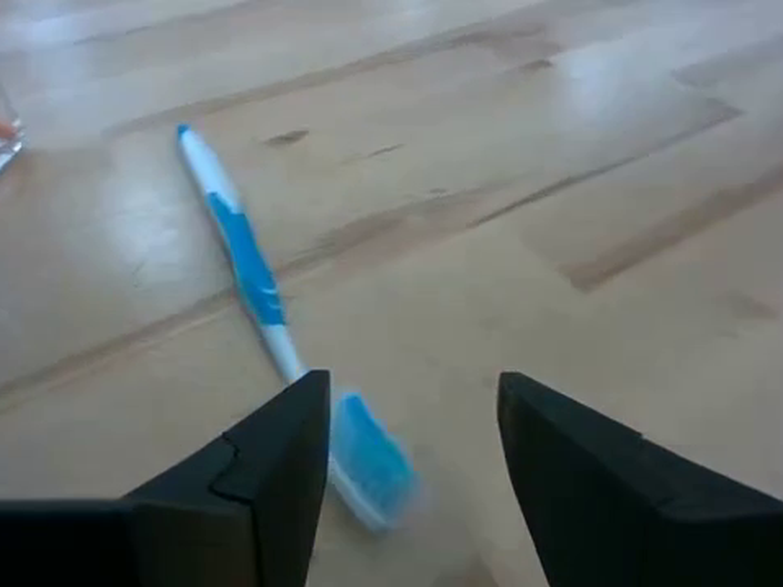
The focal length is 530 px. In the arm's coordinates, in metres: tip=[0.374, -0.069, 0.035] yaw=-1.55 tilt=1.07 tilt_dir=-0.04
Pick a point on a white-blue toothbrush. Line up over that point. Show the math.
White-blue toothbrush: pixel (370, 468)
Where the gripper would land: (395, 446)
Error right in the picture ≈ -0.006 m
Error up in the picture ≈ -0.005 m
Picture right, in the arm's axes = (cos(yaw), sin(yaw)) = (cos(-1.55), sin(-1.55)) = (0.021, -1.000)
Picture up, in the arm's axes = (-sin(yaw), cos(yaw)) = (1.000, 0.021)
Move = error right × picture right + error up × picture up = -0.006 × (0.021, -1.000) + (-0.005) × (1.000, 0.021) = (-0.005, 0.006) m
New position = tip + move = (0.374, -0.069) + (-0.005, 0.006) = (0.369, -0.063) m
Distance to move = √((-0.005)² + 0.006²) = 0.008 m
Lined up before the move (within 0.02 m)? 0.008 < 0.02, so yes
